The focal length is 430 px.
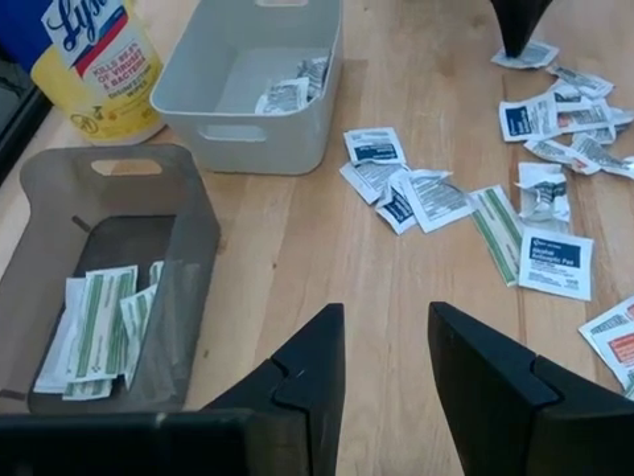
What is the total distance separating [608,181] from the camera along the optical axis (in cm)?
34.0

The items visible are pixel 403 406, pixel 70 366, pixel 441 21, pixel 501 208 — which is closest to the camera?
pixel 403 406

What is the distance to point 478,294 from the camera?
31.0 cm

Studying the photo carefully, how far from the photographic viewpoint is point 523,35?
0.41 meters

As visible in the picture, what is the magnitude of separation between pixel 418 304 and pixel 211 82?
30.4cm

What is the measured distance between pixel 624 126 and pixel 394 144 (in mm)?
204

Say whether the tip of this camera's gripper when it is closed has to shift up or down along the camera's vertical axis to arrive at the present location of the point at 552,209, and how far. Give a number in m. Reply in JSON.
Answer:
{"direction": "up", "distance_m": 0.043}

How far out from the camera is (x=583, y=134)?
0.36 metres

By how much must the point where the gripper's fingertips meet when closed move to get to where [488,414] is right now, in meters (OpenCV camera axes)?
(0.012, 0.010, -0.039)

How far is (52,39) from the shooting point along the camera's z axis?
0.34m

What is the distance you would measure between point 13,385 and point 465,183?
0.38m

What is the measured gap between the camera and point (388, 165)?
1.246ft

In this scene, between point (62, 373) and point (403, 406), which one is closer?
point (403, 406)

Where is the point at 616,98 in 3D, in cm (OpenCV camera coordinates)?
(28.3, -13.2, 38.5)

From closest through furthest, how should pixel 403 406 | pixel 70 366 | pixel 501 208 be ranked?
pixel 403 406 < pixel 70 366 < pixel 501 208

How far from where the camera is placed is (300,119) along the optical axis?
335mm

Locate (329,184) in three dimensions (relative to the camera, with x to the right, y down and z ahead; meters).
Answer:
(0.012, -0.048, 0.384)

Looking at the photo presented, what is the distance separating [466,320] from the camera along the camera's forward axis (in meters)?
0.09

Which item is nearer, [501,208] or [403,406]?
[403,406]

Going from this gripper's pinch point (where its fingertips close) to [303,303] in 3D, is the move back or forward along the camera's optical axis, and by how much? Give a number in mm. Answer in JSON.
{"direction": "forward", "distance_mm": 220}

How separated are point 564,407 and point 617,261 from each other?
316mm

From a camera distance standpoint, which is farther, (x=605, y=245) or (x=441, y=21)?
(x=441, y=21)

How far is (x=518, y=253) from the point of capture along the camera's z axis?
1.049 ft

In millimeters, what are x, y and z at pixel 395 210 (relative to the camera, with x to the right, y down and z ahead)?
(66, -23, 354)

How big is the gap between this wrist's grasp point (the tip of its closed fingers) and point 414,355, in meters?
0.20

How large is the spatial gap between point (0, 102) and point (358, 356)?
216.2cm

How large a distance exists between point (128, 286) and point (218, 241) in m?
0.08
